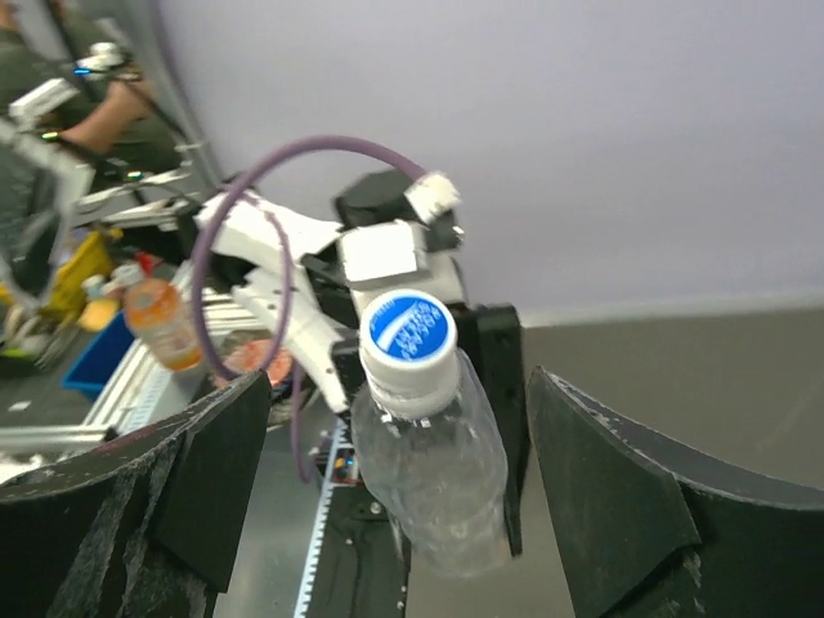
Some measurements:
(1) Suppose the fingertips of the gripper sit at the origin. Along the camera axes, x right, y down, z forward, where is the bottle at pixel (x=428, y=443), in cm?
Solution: (1.0, 2.7, 3.2)
